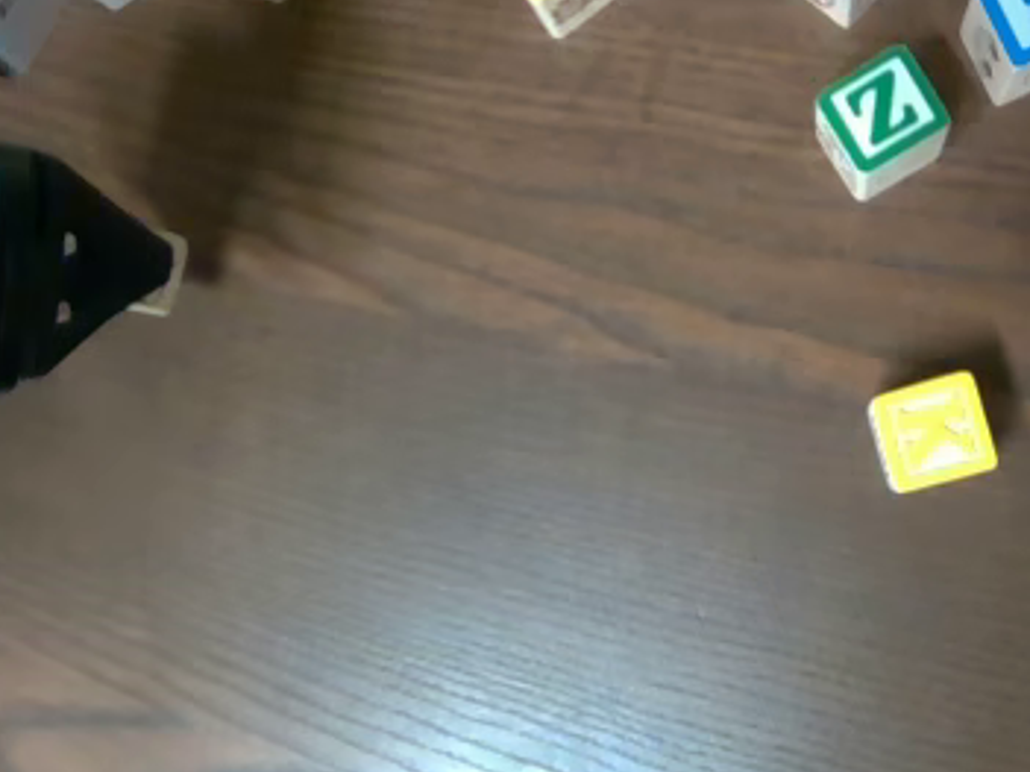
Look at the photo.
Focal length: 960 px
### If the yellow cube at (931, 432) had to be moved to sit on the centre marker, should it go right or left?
left

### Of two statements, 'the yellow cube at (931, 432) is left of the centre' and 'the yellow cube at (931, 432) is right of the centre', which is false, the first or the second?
the first

